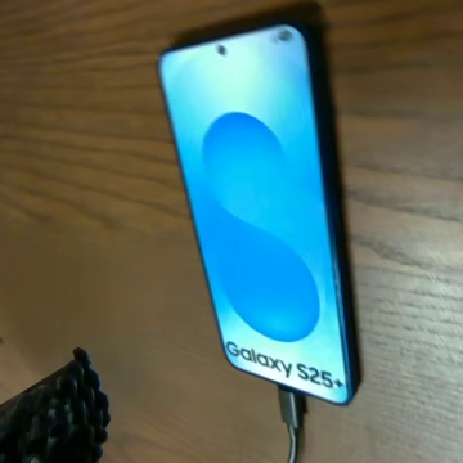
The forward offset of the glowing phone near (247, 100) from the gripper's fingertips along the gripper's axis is 8.7 cm.
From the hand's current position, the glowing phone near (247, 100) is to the left.
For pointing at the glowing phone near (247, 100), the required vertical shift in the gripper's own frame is up.
